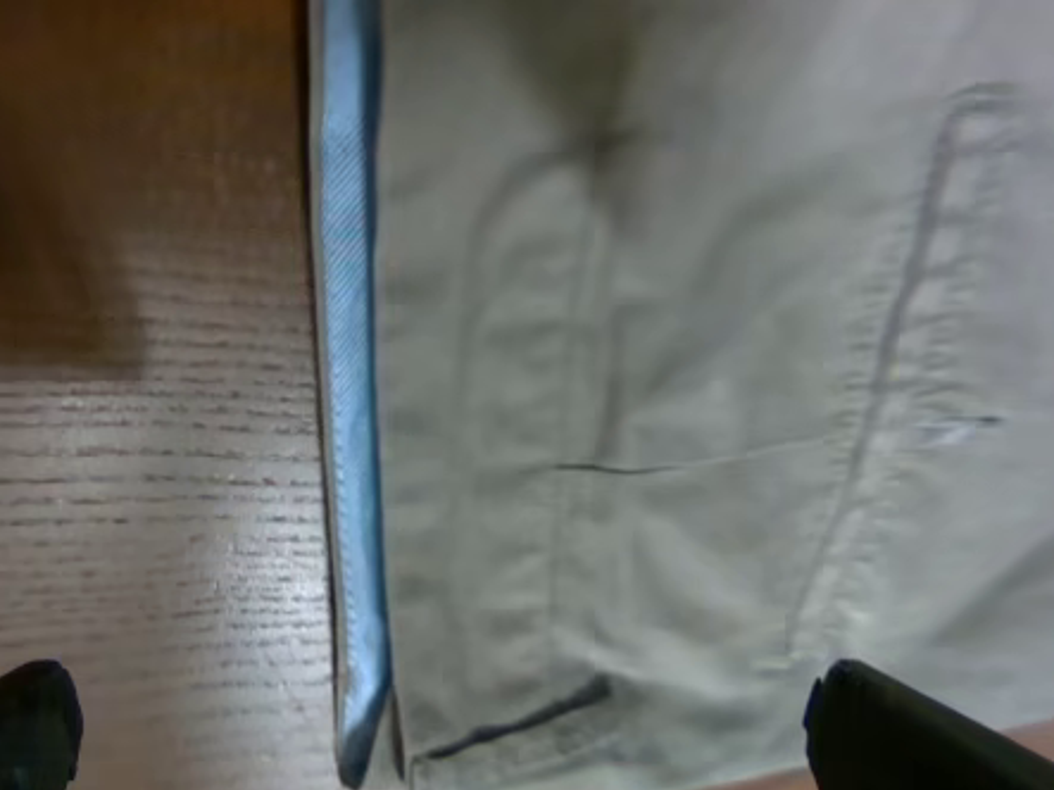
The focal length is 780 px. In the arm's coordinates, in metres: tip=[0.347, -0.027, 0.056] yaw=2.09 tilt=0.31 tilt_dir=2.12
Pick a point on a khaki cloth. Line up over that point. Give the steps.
Khaki cloth: pixel (788, 262)
Going straight down, the gripper lands at: (347, 476)
Error right in the picture ≈ 0.092 m
Error up in the picture ≈ 0.035 m
Picture right, in the arm's axes = (cos(yaw), sin(yaw)) = (cos(2.09), sin(2.09)) = (-0.496, 0.868)
Picture up, in the arm's axes = (-sin(yaw), cos(yaw)) = (-0.868, -0.496)
Move = error right × picture right + error up × picture up = 0.092 × (-0.496, 0.868) + 0.035 × (-0.868, -0.496) = (-0.076, 0.062) m
Target = tip + move = (0.347, -0.027) + (-0.076, 0.062) = (0.271, 0.035) m
Distance to move = √((-0.076)² + 0.062²) = 0.098 m
Already lined up (within 0.02 m)? 0.098 ≥ 0.02, so no
